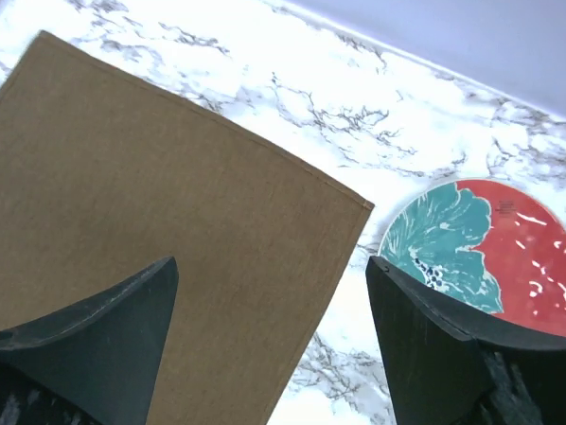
(1) please estimate depth for the point at (326,312)
Use mm. Leave out the unit.
Solution: 411
(2) Say the depth of the point at (133,219). Use mm. Leave out the unit.
Solution: 435
(3) So how far away from us is the point at (451,72) in this picture (mm)? Leave out the unit.
Solution: 448
